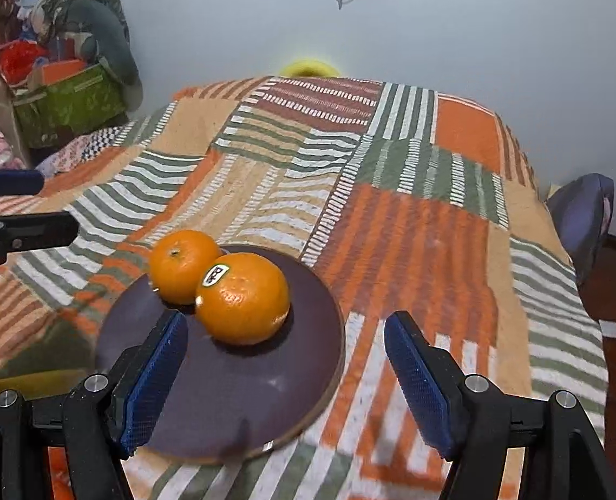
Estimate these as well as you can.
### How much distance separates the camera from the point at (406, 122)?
Looks like 49.2 cm.

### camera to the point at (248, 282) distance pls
Maybe 22.0 cm.

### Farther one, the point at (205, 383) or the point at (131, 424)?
Looks like the point at (205, 383).

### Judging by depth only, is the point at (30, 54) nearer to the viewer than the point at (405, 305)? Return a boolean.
False

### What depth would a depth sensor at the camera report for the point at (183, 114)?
49.7 cm from the camera.

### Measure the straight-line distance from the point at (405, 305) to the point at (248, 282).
12.9 cm

